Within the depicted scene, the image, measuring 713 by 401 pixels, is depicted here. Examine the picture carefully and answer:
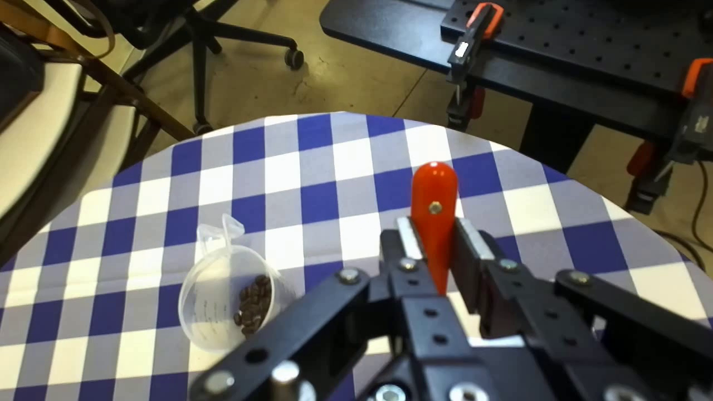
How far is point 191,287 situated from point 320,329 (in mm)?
284

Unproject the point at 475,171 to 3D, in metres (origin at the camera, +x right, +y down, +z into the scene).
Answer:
(0.120, -0.029, 0.409)

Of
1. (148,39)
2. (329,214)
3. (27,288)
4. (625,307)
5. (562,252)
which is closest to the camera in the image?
(625,307)

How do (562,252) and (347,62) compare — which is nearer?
(562,252)

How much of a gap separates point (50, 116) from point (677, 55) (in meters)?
1.020

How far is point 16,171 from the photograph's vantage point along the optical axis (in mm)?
799

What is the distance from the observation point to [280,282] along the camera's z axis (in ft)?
1.134

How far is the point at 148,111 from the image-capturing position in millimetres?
1043

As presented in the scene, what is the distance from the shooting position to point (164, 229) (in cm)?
46.8

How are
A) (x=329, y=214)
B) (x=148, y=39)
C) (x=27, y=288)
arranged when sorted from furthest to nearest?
(x=148, y=39) > (x=27, y=288) > (x=329, y=214)

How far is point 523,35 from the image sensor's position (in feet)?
1.435

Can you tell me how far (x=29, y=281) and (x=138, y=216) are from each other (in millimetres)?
148

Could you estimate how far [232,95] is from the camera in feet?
5.089

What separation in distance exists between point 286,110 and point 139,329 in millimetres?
1134

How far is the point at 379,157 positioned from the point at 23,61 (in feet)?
2.637

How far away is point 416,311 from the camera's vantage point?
3.87 inches

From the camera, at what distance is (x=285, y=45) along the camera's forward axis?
1479mm

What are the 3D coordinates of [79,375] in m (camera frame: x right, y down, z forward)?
(-0.286, 0.182, 0.425)

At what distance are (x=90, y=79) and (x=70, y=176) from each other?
0.787 ft

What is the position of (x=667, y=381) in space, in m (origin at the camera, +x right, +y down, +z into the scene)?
(0.076, 0.044, 0.099)

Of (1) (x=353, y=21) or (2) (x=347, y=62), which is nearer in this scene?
(1) (x=353, y=21)

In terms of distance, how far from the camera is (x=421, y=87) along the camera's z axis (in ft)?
4.468

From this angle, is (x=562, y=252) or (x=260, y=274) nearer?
(x=562, y=252)
